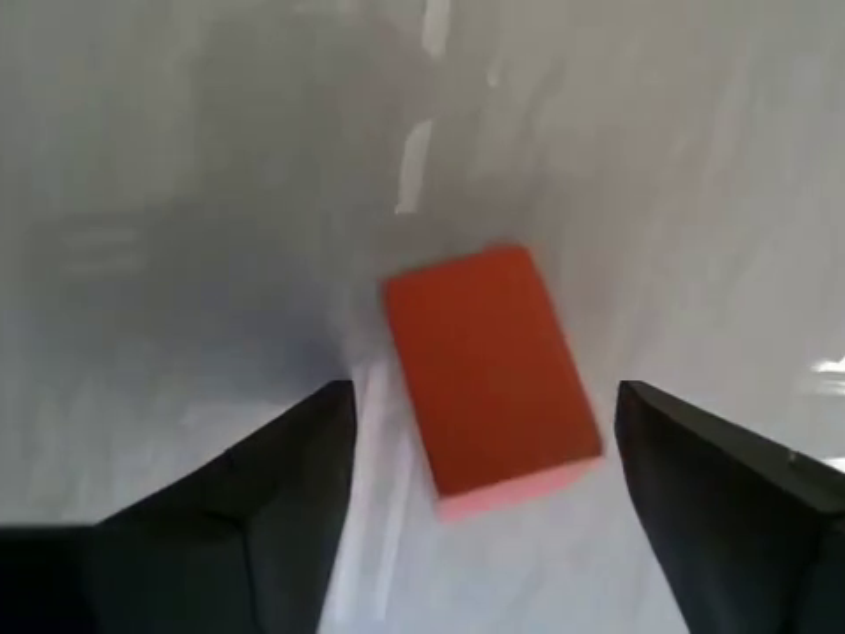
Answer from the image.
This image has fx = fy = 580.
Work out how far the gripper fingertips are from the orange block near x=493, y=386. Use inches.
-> 0.3 inches
